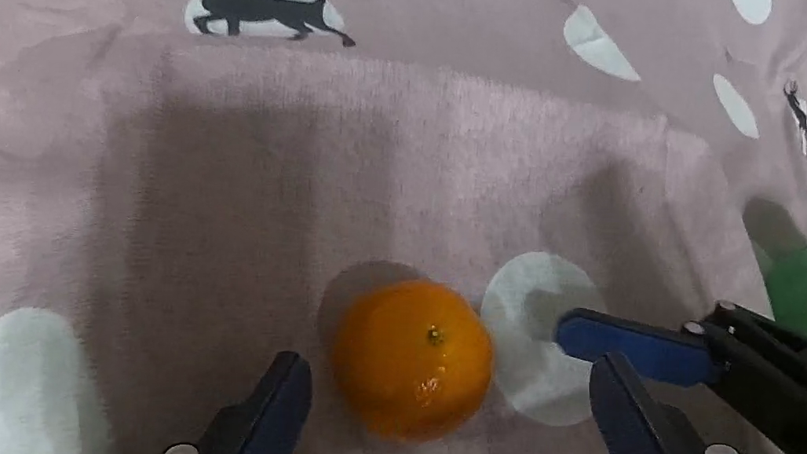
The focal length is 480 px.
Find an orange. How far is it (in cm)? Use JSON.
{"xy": [410, 355], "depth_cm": 11.6}
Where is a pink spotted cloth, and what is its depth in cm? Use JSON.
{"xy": [92, 206], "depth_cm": 10.3}
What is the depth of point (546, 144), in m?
0.200
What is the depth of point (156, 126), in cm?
11.8
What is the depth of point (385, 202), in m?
0.168
